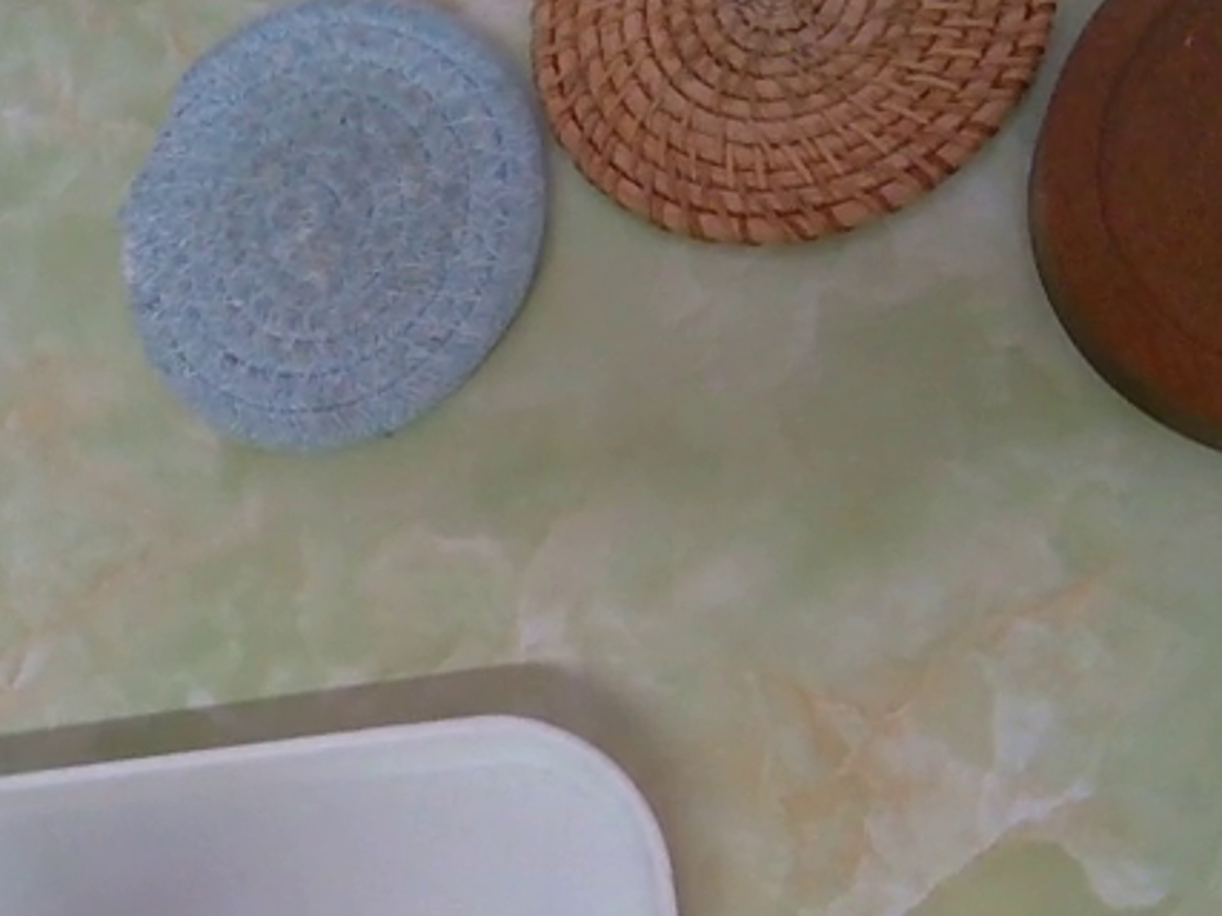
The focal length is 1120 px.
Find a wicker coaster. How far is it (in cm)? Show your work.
Location: (762, 90)
Endpoints: (539, 88), (1023, 88)
Apparent size = 1023 − 539 = 484 px
Physical size ≈ 9.9 cm
Distance = focal length × physical size / apparent size = 1120 × 9.9 / 484 = 22.9 cm
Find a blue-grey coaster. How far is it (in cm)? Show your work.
Location: (336, 198)
Endpoints: (237, 434), (437, 9)
Apparent size = √((437 − 237)² + (434 − 9)²) = 470 px
Physical size ≈ 10.6 cm
Distance = focal length × physical size / apparent size = 1120 × 10.6 / 470 = 25.3 cm
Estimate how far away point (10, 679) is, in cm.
26.7
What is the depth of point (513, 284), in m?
0.237
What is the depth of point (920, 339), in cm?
22.0
